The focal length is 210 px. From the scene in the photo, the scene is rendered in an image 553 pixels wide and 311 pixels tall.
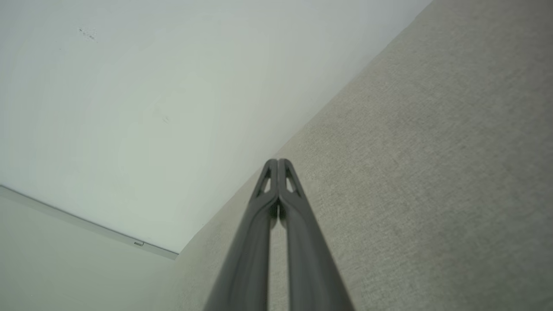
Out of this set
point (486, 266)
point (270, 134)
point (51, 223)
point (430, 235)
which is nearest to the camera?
point (486, 266)

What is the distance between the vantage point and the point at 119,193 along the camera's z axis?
2.536 ft

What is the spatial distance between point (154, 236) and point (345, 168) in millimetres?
968

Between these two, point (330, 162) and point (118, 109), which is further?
point (118, 109)

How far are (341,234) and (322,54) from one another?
46.4 centimetres

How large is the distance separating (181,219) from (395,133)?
863mm

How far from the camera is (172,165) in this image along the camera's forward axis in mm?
704

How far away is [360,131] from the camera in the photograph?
0.26 m

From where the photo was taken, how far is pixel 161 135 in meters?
0.64

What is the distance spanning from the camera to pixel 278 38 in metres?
0.51

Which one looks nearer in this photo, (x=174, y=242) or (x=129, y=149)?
(x=129, y=149)

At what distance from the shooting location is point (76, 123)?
61.5 centimetres

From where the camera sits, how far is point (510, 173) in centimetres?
12.7

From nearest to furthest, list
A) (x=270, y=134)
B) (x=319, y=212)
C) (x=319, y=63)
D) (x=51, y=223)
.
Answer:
1. (x=319, y=212)
2. (x=319, y=63)
3. (x=270, y=134)
4. (x=51, y=223)

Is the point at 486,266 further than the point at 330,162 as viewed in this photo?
No

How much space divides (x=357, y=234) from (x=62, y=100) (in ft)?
2.65

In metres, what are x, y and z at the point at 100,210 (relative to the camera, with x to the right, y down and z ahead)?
(-0.693, 0.227, 0.822)

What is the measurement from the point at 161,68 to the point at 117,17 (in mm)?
138

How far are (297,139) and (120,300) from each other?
3.180 feet

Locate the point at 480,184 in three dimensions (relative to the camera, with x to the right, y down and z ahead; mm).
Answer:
(138, 21, 137)

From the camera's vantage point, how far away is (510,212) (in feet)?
0.39

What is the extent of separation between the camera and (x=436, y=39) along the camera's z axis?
24.8 centimetres

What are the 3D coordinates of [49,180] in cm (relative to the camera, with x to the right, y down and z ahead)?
(-82.1, 9.9, 73.6)
